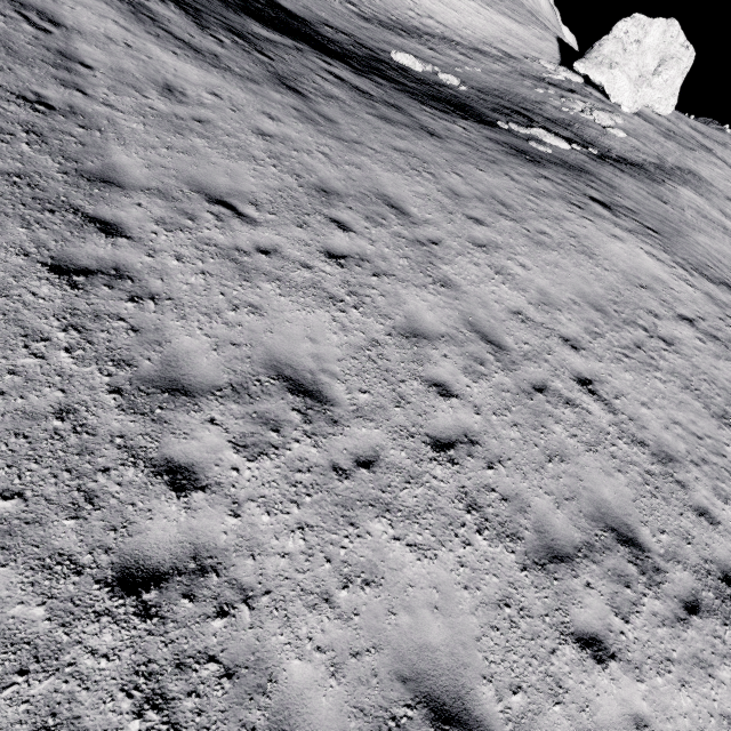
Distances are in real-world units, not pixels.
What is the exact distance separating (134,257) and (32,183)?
1.90 meters

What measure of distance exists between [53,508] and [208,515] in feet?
4.72

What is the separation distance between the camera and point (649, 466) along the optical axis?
23.6 feet

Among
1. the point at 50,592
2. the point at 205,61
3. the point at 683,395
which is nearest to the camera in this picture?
the point at 50,592

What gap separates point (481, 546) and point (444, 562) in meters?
0.65

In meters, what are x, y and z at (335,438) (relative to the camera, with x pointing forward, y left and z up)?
(5.16, 0.43, -1.02)

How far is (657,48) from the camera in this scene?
3231 centimetres

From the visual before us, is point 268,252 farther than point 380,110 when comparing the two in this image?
No

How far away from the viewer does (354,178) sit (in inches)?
357

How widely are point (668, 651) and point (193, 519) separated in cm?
692

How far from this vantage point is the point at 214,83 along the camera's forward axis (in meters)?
9.24

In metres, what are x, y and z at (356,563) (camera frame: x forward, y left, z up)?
(4.41, 0.10, -2.39)

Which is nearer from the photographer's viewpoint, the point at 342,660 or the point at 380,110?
the point at 342,660

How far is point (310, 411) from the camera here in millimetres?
5234

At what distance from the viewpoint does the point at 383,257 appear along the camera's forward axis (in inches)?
304

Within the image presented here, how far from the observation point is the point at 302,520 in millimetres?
4445

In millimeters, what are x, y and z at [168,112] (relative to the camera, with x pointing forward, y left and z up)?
(7848, 4230, 5432)

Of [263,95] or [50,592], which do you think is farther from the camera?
[263,95]

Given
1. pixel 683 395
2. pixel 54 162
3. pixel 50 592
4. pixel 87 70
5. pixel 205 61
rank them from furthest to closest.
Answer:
pixel 205 61 > pixel 683 395 > pixel 87 70 > pixel 54 162 > pixel 50 592

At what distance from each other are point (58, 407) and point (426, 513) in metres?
4.67

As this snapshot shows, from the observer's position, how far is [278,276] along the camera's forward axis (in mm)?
6355

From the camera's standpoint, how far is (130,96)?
7.69 m

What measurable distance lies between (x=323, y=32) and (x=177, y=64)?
1269 cm
